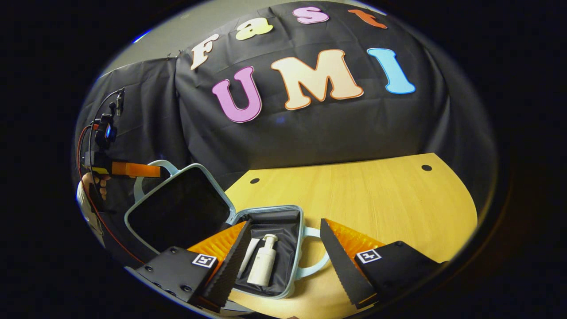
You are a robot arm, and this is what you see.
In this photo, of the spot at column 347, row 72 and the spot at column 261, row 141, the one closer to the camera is the spot at column 347, row 72.
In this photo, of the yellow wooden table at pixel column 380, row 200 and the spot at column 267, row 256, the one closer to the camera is the spot at column 267, row 256.
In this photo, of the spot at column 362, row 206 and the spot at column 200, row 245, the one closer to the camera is the spot at column 200, row 245.
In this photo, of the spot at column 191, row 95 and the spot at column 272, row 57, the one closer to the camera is the spot at column 272, row 57.
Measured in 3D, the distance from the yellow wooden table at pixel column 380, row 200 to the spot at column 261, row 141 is 26.2 in.
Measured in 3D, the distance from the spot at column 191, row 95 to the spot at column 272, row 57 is 24.7 in.
